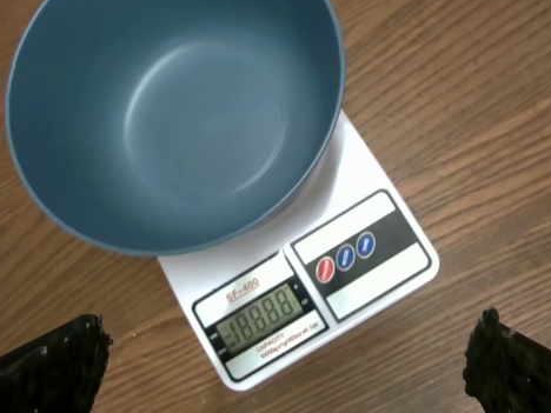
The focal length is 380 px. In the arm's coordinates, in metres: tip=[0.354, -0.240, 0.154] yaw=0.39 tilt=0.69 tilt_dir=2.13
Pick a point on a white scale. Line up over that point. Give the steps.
White scale: pixel (374, 248)
Spot straight below the gripper: (323, 308)
Error right in the picture ≈ 0.031 m
Error up in the picture ≈ 0.036 m
Picture right, in the arm's axes = (cos(yaw), sin(yaw)) = (cos(0.39), sin(0.39)) = (0.925, 0.380)
Picture up, in the arm's axes = (-sin(yaw), cos(yaw)) = (-0.380, 0.925)
Move = error right * picture right + error up * picture up = 0.031 * (0.925, 0.380) + 0.036 * (-0.380, 0.925) = (0.015, 0.045) m
Target = tip + move = (0.354, -0.240) + (0.015, 0.045) = (0.369, -0.195) m
Length of the move = sqrt(0.015^2 + 0.045^2) = 0.047 m
Lined up before the move (within 0.02 m)? 0.047 >= 0.02, so no
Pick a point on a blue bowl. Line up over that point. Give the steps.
Blue bowl: pixel (176, 107)
Spot straight below the gripper: (323, 308)
Error right in the picture ≈ -0.091 m
Error up in the picture ≈ 0.123 m
Picture right, in the arm's axes = (cos(yaw), sin(yaw)) = (cos(0.39), sin(0.39)) = (0.925, 0.380)
Picture up, in the arm's axes = (-sin(yaw), cos(yaw)) = (-0.380, 0.925)
Move = error right * picture right + error up * picture up = -0.091 * (0.925, 0.380) + 0.123 * (-0.380, 0.925) = (-0.131, 0.079) m
Target = tip + move = (0.354, -0.240) + (-0.131, 0.079) = (0.223, -0.161) m
Length of the move = sqrt((-0.131)^2 + 0.079^2) = 0.153 m
Lined up before the move (within 0.02 m)? 0.153 >= 0.02, so no
